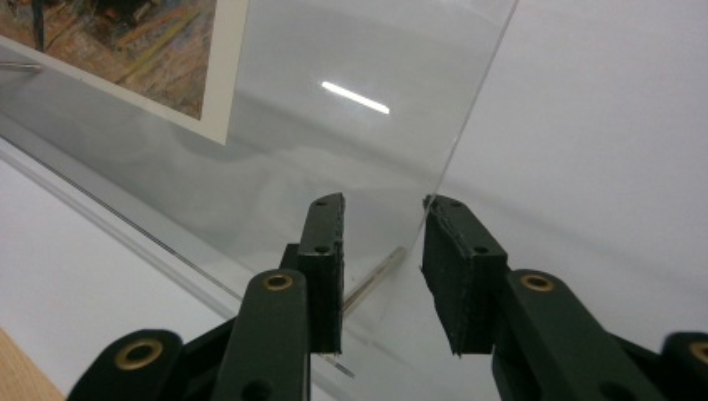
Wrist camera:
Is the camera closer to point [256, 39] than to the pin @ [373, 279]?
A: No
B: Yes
A

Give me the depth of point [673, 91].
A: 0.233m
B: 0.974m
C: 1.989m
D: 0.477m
A

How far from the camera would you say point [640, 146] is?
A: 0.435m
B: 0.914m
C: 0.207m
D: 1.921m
C

